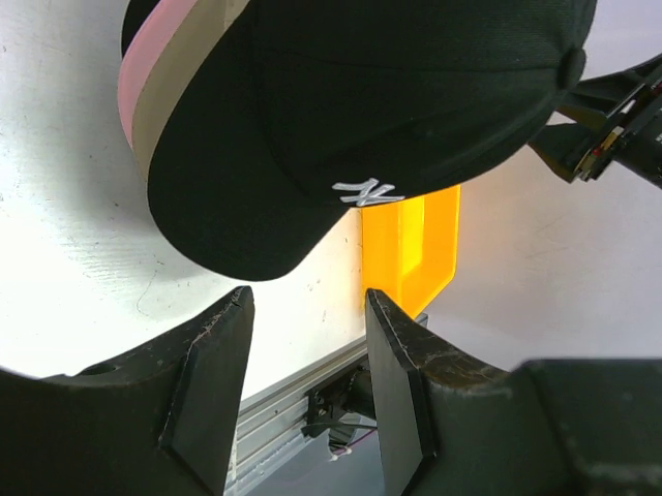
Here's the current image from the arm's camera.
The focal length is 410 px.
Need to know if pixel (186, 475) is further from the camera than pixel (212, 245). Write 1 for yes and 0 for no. 0
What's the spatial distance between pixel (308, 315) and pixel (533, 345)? about 46.7 centimetres
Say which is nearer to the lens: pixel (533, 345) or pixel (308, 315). pixel (308, 315)
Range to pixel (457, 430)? about 5.3 centimetres
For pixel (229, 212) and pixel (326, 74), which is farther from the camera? pixel (229, 212)
